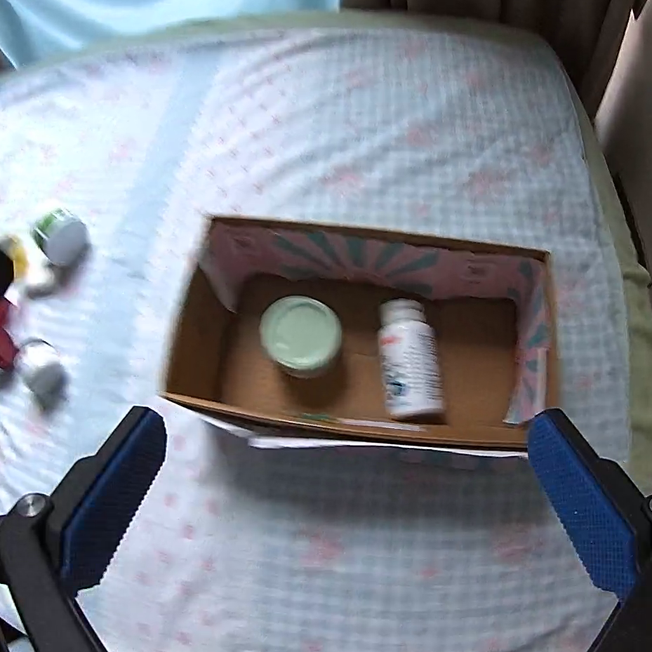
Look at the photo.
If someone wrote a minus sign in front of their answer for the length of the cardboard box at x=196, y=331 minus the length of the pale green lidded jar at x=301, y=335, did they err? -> yes
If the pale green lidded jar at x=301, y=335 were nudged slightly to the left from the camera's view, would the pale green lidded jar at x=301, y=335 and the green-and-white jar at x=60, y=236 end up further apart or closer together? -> closer together
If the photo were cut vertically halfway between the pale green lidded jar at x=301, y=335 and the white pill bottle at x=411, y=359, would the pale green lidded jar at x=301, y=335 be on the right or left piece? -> left
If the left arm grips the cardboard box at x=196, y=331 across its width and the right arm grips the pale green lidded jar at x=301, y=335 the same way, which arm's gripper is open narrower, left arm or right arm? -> right arm
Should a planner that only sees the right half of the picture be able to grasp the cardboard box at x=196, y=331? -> no
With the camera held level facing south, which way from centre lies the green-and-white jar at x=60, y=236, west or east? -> east
